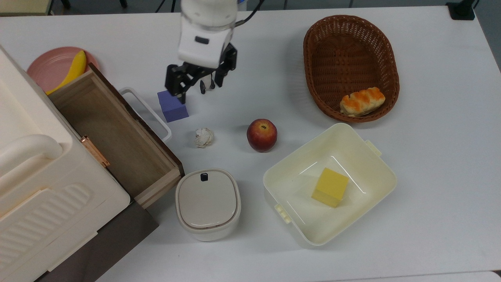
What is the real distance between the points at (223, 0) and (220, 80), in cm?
24.9
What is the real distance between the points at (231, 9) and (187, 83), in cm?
18.4
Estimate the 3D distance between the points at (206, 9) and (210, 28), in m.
0.033
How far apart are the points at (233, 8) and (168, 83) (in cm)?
20.4
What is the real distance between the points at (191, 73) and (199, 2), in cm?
16.7
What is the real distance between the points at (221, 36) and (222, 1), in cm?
5.7
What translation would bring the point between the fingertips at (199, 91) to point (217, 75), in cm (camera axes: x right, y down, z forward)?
3.6, -3.4, -0.3
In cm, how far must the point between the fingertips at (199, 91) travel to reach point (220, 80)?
5.0
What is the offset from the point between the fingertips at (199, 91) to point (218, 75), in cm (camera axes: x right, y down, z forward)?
3.9, -3.2, -0.5
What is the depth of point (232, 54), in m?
0.668
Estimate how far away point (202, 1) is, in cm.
48.7
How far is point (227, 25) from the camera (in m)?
0.533
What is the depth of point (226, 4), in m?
0.496
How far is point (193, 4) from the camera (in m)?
0.501
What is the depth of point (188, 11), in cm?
51.8
